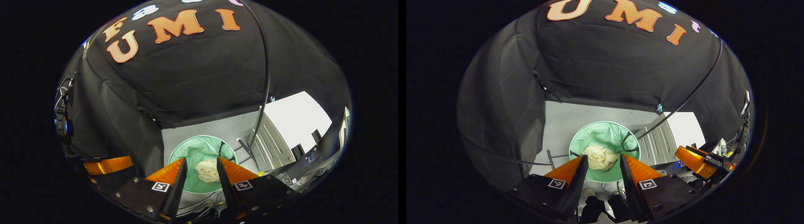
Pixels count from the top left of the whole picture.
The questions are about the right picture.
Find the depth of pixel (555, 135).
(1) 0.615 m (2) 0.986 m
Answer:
(2)
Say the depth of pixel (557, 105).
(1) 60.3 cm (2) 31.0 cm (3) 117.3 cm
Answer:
(3)
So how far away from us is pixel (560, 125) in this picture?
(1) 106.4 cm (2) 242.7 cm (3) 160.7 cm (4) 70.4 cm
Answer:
(1)
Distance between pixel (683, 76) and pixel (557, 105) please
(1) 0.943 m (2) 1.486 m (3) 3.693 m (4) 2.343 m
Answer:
(2)
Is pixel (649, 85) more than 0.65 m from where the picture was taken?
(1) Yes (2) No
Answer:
(1)
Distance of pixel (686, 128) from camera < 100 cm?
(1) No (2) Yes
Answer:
(2)
